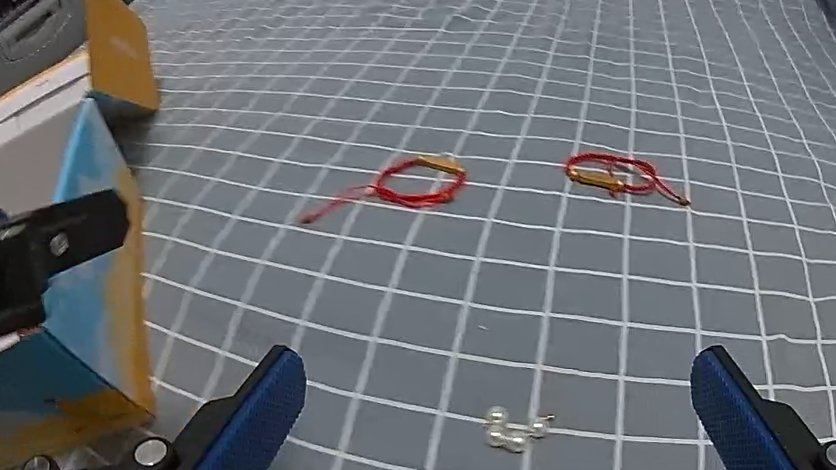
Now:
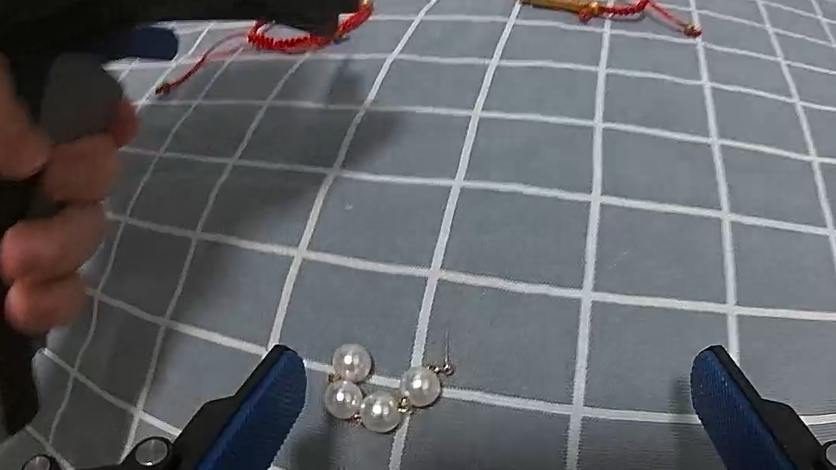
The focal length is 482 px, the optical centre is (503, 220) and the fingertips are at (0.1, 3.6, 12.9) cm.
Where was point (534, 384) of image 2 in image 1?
[599, 424]
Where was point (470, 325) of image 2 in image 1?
[561, 393]
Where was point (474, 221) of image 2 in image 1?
[559, 337]
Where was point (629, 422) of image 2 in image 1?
[659, 444]
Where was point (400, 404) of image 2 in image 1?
[528, 436]
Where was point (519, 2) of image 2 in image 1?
[569, 179]
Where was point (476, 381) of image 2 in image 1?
[567, 423]
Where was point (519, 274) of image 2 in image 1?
[585, 367]
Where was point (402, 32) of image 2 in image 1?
[491, 198]
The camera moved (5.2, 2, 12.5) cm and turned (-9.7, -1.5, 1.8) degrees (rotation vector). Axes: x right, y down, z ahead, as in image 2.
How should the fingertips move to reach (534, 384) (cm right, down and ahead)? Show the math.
In image 1: (599, 424)
Lens distortion: too large to triangulate
Depth ≈ 13.5 cm
Right of the camera ≈ 0.9 cm
Down from the camera ≈ 4.8 cm
From the fingertips = (right, down, depth) - fingertips = (0.9, 4.8, 13.5) - (0.1, 3.6, 12.9) = (0.8, 1.2, 0.6) cm
Between the fingers? maybe
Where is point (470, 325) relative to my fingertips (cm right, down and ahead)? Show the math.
In image 1: (561, 393)
Lens distortion: small
Corrected for the turn = (561, 393) rotated by (9.7, 1.5, -1.8) degrees = (575, 304)
Shift in x = 575 - 470 = 105 px
Pixels from centre = 575 - 503 = 72 px
Depth = (focal length × move right - pixels from centre × move ahead) / shift = (482 × 5.2 - 72 × 12.5) / 105 = (2506.4 - 900) / 105 = 1606.4 / 105 = 15.3 cm
Right of the camera = (x - centre x) × depth / focal length = (470 - 503) × 15.3 / 482 = -1.0 cm
Down from the camera = (y - centre y) × depth / focal length = (325 - 220) × 15.3 / 482 = 3.3 cm
From the fingertips = (right, down, depth) - fingertips = (-1.0, 3.3, 15.3) - (0.1, 3.6, 12.9) = (-1.1, -0.3, 2.4) cm
Between the fingers? no
